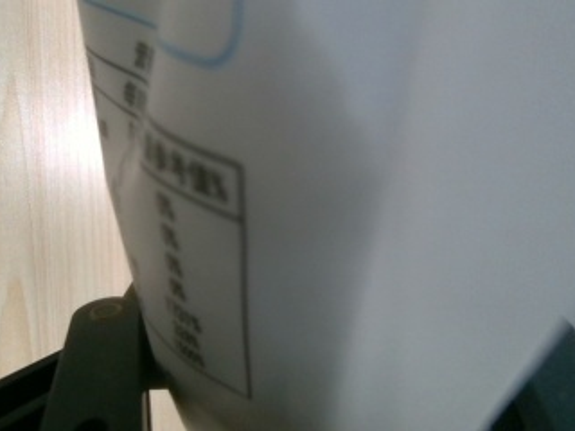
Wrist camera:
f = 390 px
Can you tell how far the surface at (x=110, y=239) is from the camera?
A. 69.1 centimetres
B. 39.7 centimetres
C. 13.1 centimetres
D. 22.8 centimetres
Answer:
D.
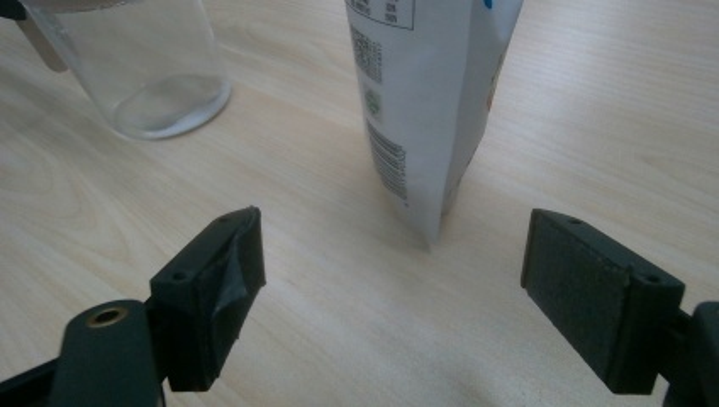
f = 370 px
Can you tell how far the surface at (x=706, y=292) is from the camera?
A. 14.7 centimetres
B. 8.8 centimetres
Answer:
A.
